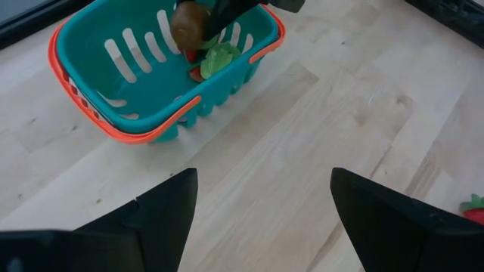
Q: If the goal is to widen the gap to the teal slotted plastic basket at pixel (113, 50), should the gripper travel up or down in the image?
A. down
B. up
A: A
Q: In the wrist camera image, does the small red toy strawberry at pixel (471, 208) need to be moved right or left to be at the teal slotted plastic basket at pixel (113, 50)?
A. left
B. right
A: A
Q: which vertical way in the frame should the gripper move to stay clear of the small red toy strawberry at pixel (471, 208)?
A. down
B. up
A: B
